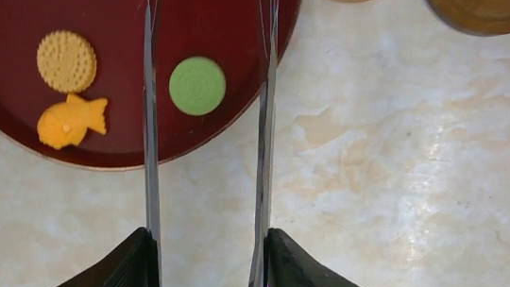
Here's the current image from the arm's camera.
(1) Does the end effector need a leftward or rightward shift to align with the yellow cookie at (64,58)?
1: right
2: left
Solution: 2
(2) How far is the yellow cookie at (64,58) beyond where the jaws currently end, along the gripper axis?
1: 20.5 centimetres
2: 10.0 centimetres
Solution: 1
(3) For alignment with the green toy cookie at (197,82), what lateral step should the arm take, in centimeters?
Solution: Left 0.9 centimetres.
